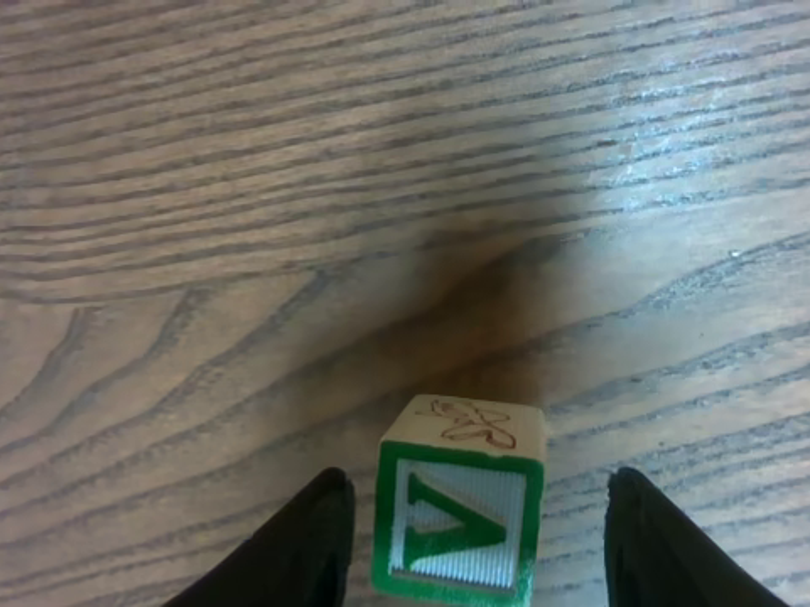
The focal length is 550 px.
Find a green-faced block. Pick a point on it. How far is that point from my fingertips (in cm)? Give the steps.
Where the fingertips would meet: at (465, 498), depth ≈ 9.5 cm
Green-faced block: at (459, 486), depth ≈ 9.5 cm
Ahead = object depth - fingertip depth = 9.5 - 9.5 = 0.0 cm
Right of the fingertips ≈ -0.1 cm
Down from the fingertips ≈ -0.2 cm
Distance = √(ahead² + right² + down²) = √(0.0² + (-0.1)² + (-0.2)²) = 0.2 cm
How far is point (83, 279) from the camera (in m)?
0.134
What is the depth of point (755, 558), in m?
0.120
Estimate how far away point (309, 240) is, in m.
0.125
